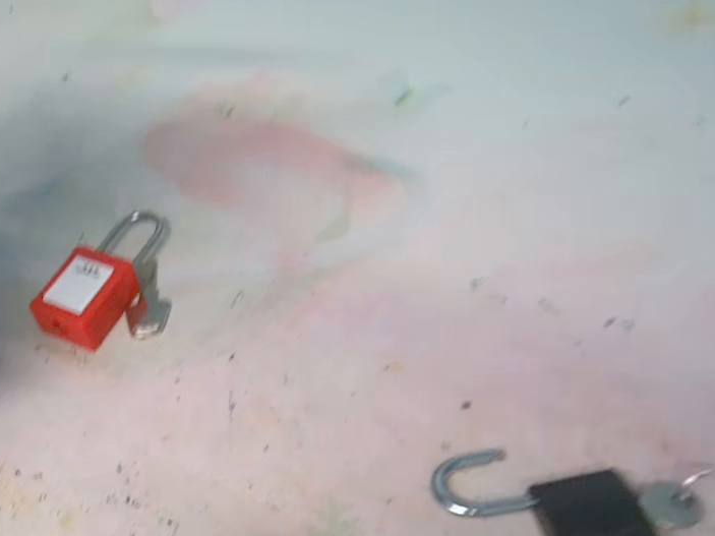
**Is pixel 151,124 nearer than 24 inches to the camera or not? True or false?**
True

**Is pixel 443,94 nearer than 22 inches to the camera or not? True or false?**
True

**Is pixel 705,209 nearer than 9.4 inches to the camera or not? True or false?**
False

**Is pixel 707,165 nearer than 7 inches to the camera or not? True or false?**
False

